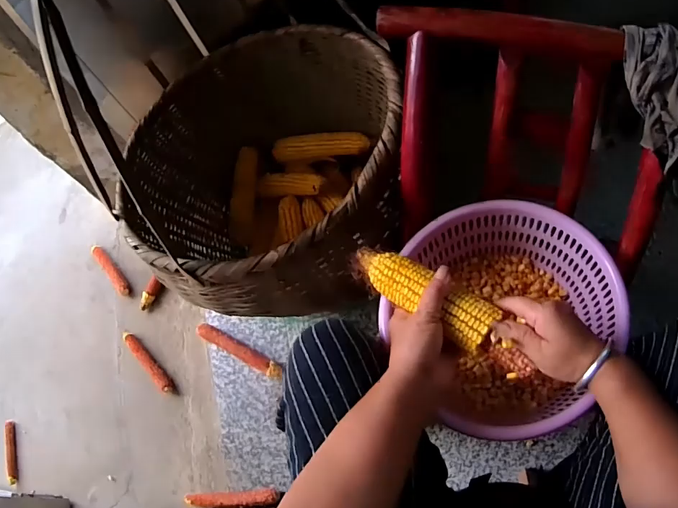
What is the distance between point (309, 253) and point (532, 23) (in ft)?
1.210

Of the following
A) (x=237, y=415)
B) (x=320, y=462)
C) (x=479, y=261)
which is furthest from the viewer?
(x=237, y=415)

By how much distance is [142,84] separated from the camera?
2.601 ft

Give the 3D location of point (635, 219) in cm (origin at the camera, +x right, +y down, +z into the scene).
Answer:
(34.9, -3.6, 44.0)

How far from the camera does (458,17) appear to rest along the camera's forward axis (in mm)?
407

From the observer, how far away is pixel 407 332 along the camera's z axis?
0.405 metres

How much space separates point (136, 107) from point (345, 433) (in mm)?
769

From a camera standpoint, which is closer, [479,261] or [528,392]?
[528,392]

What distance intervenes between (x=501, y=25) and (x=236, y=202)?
68.6 centimetres

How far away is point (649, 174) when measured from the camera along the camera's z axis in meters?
0.401

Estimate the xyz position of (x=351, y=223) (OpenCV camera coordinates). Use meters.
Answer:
(0.015, -0.037, 0.546)

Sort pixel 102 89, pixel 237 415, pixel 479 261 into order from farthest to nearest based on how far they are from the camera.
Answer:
pixel 237 415 > pixel 102 89 > pixel 479 261

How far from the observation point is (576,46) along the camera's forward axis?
0.374 m

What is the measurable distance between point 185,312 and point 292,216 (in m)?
0.374

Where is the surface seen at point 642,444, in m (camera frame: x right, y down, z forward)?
(0.243, 0.163, 0.278)

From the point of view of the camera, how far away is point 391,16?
42.7 cm

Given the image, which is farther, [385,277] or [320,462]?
[385,277]

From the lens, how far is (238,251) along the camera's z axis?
3.202 ft

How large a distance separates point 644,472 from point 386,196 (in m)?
0.441

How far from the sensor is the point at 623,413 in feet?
0.989

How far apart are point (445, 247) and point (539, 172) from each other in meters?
0.157

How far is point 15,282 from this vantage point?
122.3 centimetres

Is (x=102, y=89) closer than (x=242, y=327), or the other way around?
(x=102, y=89)
